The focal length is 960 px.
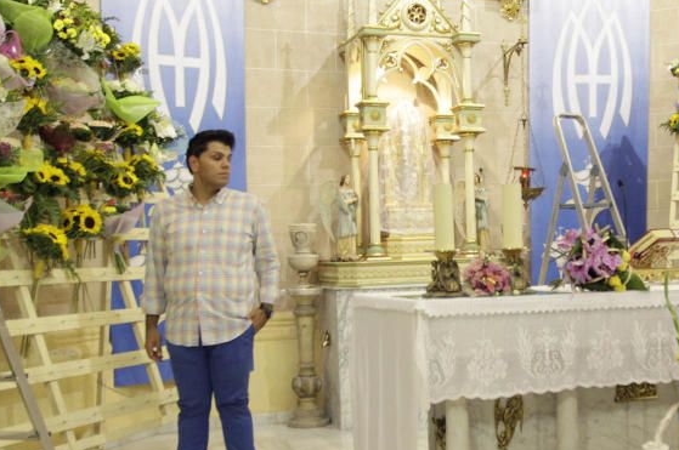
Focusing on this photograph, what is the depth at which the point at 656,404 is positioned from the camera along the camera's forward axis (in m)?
4.26

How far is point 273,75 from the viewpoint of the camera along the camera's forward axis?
792 cm

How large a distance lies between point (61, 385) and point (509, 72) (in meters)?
4.57

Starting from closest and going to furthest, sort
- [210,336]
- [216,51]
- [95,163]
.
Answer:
1. [210,336]
2. [95,163]
3. [216,51]

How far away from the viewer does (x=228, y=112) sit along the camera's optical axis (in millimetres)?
7699

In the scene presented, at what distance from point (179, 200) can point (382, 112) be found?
3.03m

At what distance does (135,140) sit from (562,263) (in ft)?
9.42

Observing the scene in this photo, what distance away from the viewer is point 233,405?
476 cm

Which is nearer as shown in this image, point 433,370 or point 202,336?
point 433,370

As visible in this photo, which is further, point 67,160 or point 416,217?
point 416,217

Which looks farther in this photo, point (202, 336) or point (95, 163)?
point (95, 163)

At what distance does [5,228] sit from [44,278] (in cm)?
52

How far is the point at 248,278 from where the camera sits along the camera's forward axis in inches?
187

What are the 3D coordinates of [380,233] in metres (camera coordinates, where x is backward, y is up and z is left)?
(-7.62, -0.07, -0.33)

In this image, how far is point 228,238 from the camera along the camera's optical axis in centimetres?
471

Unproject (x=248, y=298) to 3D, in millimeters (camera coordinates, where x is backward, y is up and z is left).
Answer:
(-4744, -363, 440)

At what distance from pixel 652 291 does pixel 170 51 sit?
4.72 m

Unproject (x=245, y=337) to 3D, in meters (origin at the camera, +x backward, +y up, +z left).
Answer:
(-4.74, -0.55, 0.45)

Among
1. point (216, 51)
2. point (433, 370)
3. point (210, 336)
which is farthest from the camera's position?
point (216, 51)

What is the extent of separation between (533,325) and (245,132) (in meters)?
4.49

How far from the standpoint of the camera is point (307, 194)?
792 cm

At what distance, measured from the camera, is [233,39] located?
773 cm

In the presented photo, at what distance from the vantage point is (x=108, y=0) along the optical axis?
7336 millimetres
